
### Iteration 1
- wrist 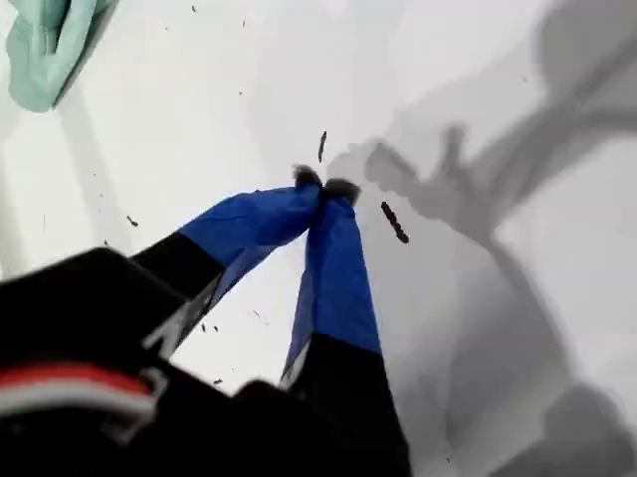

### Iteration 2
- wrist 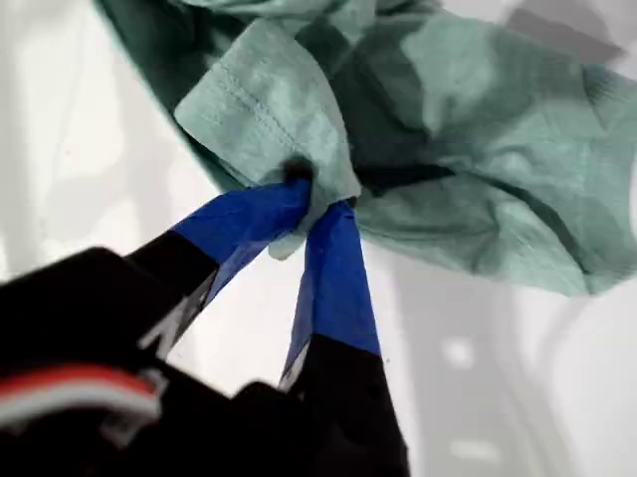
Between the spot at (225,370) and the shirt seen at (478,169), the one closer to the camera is the shirt seen at (478,169).
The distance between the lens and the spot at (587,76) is 20.1 cm.
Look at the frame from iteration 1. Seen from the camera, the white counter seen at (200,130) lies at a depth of 24.7 cm.
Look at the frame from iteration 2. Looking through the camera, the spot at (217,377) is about 36.0 cm away.
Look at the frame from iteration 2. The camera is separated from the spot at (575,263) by 21.5 cm.
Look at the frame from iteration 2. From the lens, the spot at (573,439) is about 25.1 cm away.
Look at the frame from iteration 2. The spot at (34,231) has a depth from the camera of 43.0 cm.
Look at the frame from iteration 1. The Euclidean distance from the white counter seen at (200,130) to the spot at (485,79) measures 14.3 cm.
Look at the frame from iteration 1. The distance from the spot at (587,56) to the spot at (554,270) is 6.4 cm.
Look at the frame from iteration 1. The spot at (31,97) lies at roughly 35.0 cm from the camera.
